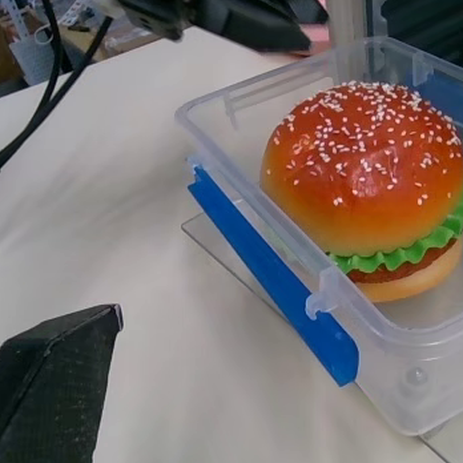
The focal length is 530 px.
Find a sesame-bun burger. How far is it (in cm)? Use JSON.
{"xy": [363, 164], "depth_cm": 21.1}
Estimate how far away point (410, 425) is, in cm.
21.1
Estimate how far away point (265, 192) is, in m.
0.24
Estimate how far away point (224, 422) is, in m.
0.24
